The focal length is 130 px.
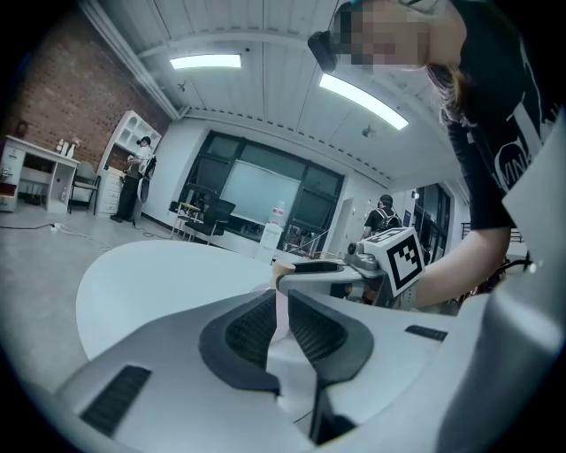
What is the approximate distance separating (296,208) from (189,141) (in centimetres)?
288.7

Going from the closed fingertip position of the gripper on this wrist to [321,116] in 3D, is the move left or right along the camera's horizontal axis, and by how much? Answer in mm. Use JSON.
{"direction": "right", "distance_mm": 640}

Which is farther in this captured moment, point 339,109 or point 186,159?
point 186,159

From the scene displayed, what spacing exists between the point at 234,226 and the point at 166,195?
5.476ft

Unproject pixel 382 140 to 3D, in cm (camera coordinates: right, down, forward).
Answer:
(171.9, -145.2, 176.6)

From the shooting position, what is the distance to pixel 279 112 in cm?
205.2

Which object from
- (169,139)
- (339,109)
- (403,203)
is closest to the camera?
(339,109)

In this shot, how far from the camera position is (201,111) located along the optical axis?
89.60 inches

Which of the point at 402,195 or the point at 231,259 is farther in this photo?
the point at 402,195

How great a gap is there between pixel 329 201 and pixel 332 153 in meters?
1.062

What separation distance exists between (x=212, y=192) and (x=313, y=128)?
2463mm

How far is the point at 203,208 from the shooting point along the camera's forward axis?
2.686 m

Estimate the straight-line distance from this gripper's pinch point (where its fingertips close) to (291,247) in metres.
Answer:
2.797

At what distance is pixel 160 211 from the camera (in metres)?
2.258

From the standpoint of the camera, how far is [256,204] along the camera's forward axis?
9.289ft

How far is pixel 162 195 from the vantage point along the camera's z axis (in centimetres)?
226.4

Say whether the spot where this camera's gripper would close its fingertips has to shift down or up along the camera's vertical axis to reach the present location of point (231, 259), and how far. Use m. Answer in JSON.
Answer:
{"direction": "down", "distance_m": 0.063}

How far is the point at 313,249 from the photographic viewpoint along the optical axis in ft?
9.570

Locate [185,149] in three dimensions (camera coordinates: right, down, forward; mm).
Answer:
(-2165, -1661, 2333)

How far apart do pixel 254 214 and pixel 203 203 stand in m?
1.168

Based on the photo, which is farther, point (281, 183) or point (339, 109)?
point (281, 183)

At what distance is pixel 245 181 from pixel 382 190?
3.260m

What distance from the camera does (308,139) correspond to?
2519 mm

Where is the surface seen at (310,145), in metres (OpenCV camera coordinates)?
(0.579, -1.642, 2.525)

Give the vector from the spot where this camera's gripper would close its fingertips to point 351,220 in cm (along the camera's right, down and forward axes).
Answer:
(121.1, -11.1, 211.5)

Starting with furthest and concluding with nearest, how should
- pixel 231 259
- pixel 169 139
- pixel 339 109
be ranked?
pixel 169 139
pixel 339 109
pixel 231 259

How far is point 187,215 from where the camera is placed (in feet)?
7.883
